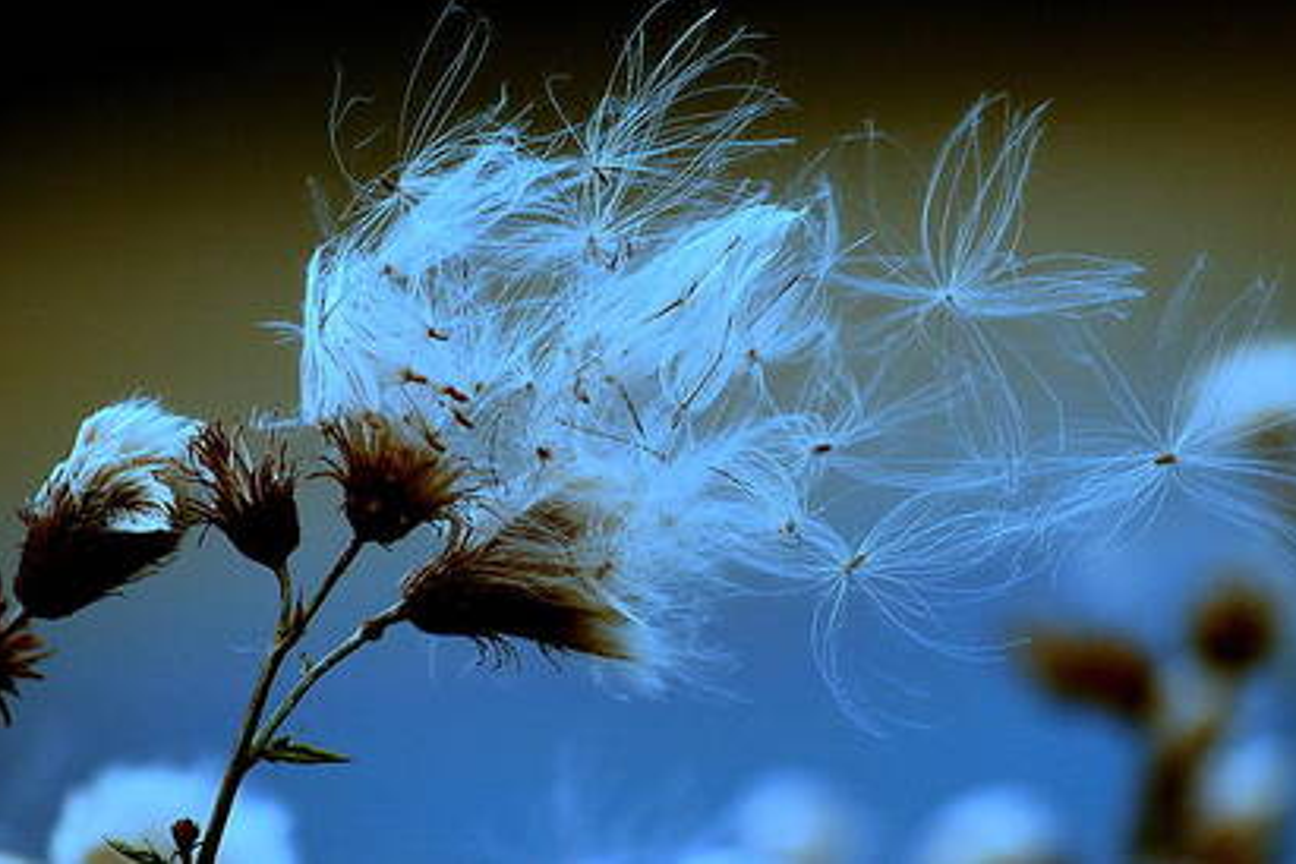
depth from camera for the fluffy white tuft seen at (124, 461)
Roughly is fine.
206 mm
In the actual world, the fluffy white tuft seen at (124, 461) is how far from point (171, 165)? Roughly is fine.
36 mm
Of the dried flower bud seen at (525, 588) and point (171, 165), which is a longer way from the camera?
point (171, 165)
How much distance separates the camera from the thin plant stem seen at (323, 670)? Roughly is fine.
202 mm
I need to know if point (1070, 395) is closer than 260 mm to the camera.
yes
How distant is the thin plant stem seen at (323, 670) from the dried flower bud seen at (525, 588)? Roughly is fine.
17 mm
